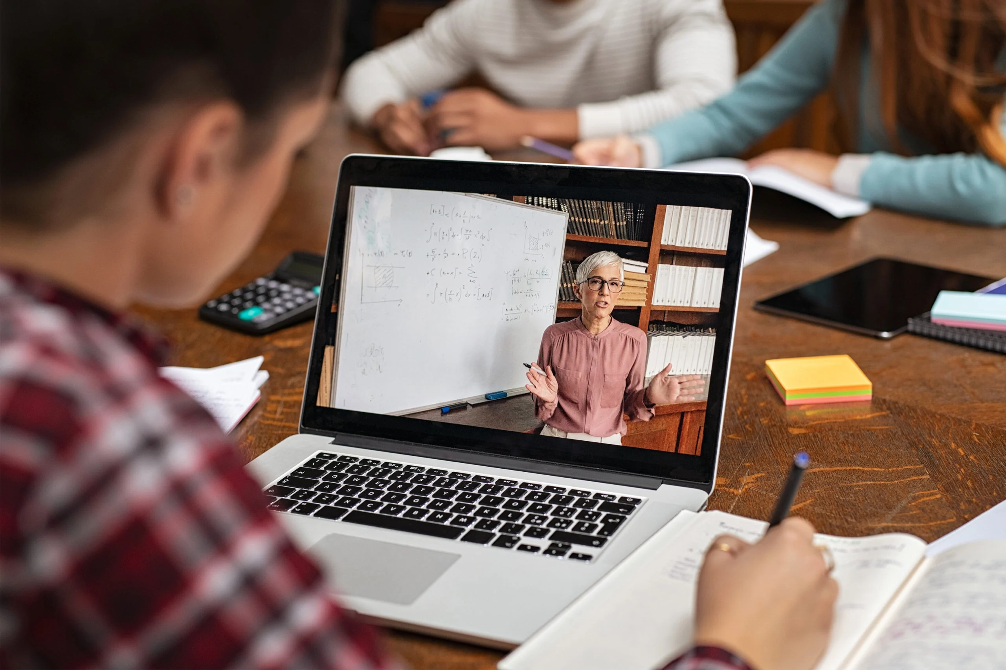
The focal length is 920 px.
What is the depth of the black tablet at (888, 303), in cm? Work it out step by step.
Edge pixels: (754, 307), (992, 279)
Real span: about 27.4 cm
Span in pixels = sqrt((992 - 754)^2 + (307 - 279)^2) = 240 px
Depth = focal length * real span / span in pixels = 920 * 27.4 / 240 = 105.0 cm
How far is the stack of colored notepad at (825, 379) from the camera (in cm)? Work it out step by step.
Edge pixels: (771, 382), (866, 376)
Real span: about 8.6 cm
Span in pixels = sqrt((866 - 771)^2 + (382 - 376)^2) = 95 px
Depth = focal length * real span / span in pixels = 920 * 8.6 / 95 = 83.3 cm
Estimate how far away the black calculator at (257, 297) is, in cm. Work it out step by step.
Edge pixels: (209, 322), (322, 255)
Real span: about 14.9 cm
Span in pixels = sqrt((322 - 209)^2 + (322 - 255)^2) = 131 px
Depth = focal length * real span / span in pixels = 920 * 14.9 / 131 = 104.6 cm
